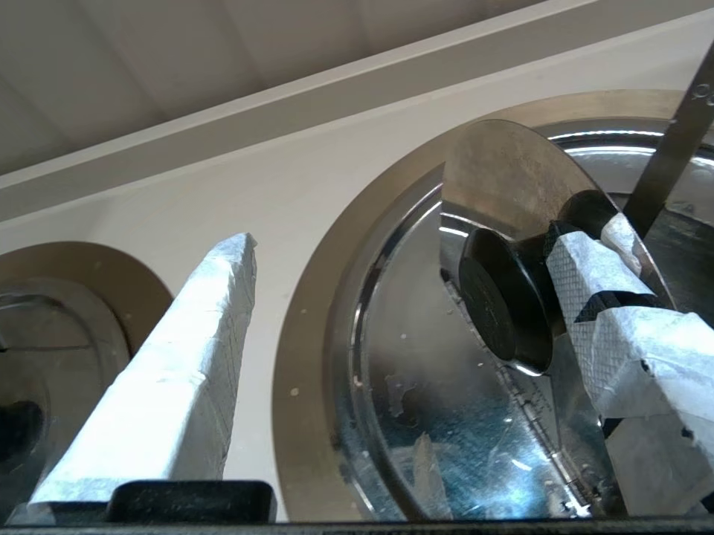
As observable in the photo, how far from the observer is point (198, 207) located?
301mm

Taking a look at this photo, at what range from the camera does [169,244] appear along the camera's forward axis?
0.962ft

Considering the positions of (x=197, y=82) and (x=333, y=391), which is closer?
(x=333, y=391)

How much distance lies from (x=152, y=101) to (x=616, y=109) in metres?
0.295

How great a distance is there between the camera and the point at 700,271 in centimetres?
19.1

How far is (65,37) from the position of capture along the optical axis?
0.988 feet

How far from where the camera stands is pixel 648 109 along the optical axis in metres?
0.230

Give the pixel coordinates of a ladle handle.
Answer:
[693, 111]

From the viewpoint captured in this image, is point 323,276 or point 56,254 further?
point 56,254

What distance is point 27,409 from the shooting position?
25.0cm

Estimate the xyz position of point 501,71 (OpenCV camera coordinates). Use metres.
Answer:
(0.086, -0.117, 0.284)

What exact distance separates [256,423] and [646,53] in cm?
28.3

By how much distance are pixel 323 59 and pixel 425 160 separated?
124 millimetres

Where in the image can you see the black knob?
(511, 305)

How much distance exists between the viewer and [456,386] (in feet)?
0.643

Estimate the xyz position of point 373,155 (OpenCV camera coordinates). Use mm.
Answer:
(10, -65, 279)

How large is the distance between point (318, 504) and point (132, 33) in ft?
0.971

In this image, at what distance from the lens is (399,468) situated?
18.4 cm

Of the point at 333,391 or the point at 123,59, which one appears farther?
the point at 123,59
